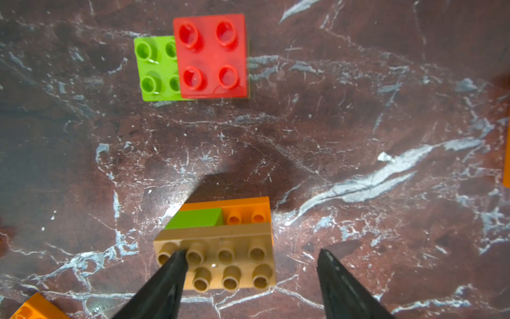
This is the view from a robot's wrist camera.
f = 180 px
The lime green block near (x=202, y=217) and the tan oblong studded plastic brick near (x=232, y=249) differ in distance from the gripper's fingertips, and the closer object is the tan oblong studded plastic brick.
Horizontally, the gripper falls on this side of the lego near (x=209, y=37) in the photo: right
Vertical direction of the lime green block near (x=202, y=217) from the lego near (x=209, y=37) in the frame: down
